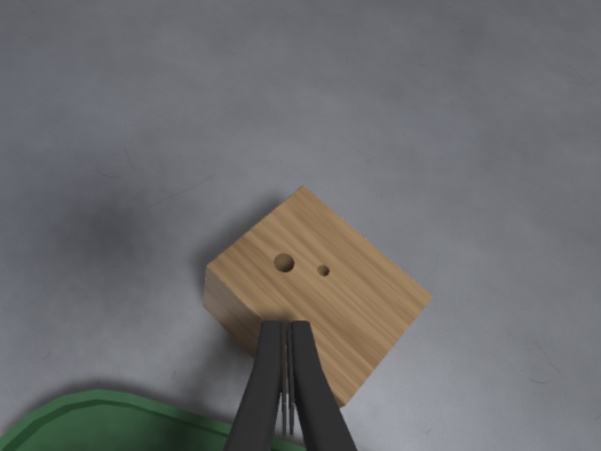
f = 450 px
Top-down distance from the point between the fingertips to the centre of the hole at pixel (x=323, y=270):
3.2 centimetres
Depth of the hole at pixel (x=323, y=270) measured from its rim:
0.6 centimetres
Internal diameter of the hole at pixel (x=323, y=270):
0.4 centimetres
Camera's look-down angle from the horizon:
58°
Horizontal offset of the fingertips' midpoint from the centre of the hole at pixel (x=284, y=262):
2.9 centimetres
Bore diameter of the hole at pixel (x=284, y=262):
0.8 centimetres
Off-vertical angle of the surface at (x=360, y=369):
90°
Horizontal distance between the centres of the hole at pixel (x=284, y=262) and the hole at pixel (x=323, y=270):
1.4 centimetres
